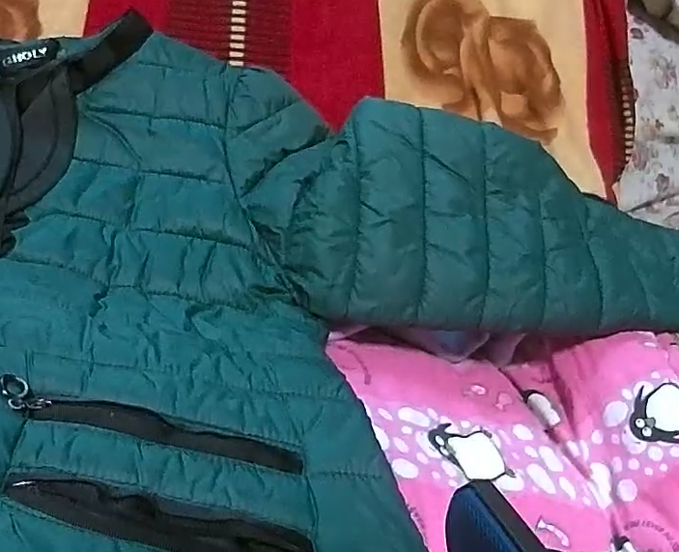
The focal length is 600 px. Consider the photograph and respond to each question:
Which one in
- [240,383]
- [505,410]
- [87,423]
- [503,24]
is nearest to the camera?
[87,423]

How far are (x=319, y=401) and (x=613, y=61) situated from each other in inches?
20.79

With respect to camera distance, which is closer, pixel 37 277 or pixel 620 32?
pixel 37 277

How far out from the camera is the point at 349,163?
39.8cm

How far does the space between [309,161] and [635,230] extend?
0.930ft

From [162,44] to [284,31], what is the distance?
12.0cm

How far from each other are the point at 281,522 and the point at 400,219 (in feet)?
0.745

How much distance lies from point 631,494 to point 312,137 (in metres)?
0.336

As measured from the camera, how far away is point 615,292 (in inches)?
15.82

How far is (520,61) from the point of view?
55.7 centimetres

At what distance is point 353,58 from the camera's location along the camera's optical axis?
51.6 cm

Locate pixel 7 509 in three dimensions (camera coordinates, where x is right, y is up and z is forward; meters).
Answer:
(-0.101, -0.074, 0.155)

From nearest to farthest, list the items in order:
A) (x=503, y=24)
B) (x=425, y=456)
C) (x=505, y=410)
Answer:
(x=425, y=456)
(x=505, y=410)
(x=503, y=24)

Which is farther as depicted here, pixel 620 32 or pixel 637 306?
pixel 620 32

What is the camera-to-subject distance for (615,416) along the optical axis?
356 mm

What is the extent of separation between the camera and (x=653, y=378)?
360 millimetres

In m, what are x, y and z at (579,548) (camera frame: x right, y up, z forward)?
(0.133, -0.135, 0.271)

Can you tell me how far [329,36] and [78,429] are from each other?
1.397 ft

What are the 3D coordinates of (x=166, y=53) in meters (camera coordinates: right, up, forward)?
(-0.128, 0.177, 0.433)

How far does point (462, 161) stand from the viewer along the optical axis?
41.2cm

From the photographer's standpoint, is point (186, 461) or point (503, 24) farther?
point (503, 24)

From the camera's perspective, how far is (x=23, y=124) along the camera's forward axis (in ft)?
1.199

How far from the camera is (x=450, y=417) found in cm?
35.1
